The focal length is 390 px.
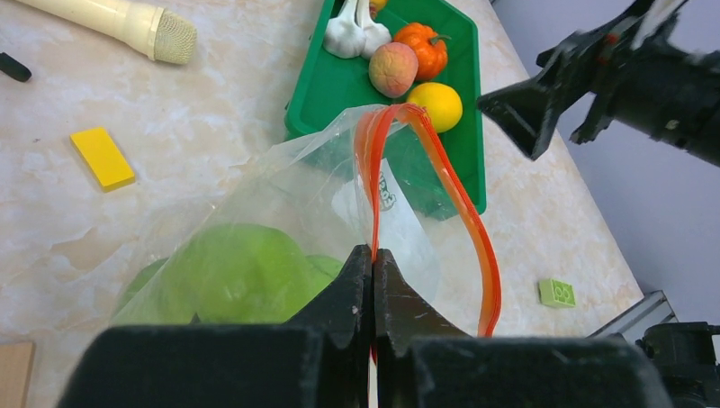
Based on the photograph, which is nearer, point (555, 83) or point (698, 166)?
point (555, 83)

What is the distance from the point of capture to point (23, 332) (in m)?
0.26

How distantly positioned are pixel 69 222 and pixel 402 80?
0.38 m

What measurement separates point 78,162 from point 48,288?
101 mm

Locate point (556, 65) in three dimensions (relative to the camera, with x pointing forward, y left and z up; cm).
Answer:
(25.4, -13.1, 9.2)

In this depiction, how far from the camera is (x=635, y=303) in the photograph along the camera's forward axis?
2.114 feet

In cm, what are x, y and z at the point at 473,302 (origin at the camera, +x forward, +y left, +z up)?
(46.0, -13.6, -11.8)

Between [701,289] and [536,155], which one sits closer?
[536,155]

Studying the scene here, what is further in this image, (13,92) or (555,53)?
(13,92)

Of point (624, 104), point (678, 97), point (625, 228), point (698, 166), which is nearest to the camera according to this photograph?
point (678, 97)

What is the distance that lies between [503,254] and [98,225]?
458 millimetres

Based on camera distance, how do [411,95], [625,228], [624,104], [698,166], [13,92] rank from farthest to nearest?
[625,228]
[698,166]
[411,95]
[13,92]
[624,104]

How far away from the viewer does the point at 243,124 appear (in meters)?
0.41

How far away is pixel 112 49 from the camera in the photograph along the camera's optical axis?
0.37m

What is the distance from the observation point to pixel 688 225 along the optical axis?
0.65 meters

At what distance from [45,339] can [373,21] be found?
49.9cm

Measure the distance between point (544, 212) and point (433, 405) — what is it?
2.151 feet

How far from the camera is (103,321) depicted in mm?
278

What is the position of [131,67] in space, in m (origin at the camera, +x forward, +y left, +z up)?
(0.369, 0.214, 0.128)

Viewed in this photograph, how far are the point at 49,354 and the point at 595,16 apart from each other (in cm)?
93.2

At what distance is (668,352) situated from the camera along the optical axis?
0.42m

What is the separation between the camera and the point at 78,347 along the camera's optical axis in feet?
0.87

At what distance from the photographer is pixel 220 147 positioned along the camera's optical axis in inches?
14.99
